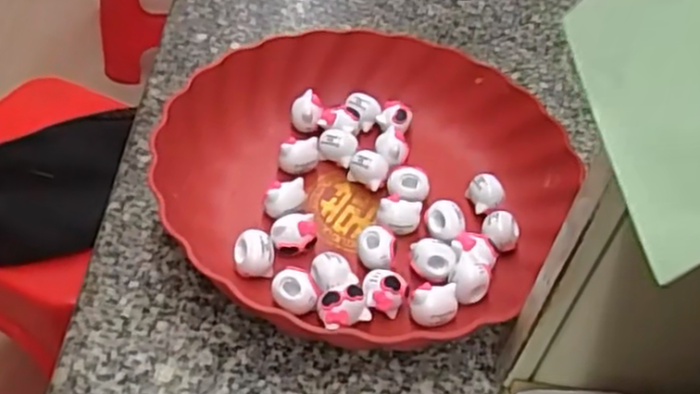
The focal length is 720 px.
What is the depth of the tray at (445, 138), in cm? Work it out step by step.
Edges: (148, 179), (583, 179)
True span ≈ 26.4 cm
Span in the image = 583 − 148 = 435 px
Distance from the camera = focal length × true span ÷ span in the image = 720 × 26.4 ÷ 435 = 43.7 cm
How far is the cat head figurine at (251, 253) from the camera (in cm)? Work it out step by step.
Edges: (253, 228), (253, 277)
True span ≈ 2.7 cm
Span in the image = 277 − 228 = 49 px
Distance from the camera = focal length × true span ÷ span in the image = 720 × 2.7 ÷ 49 = 39.7 cm
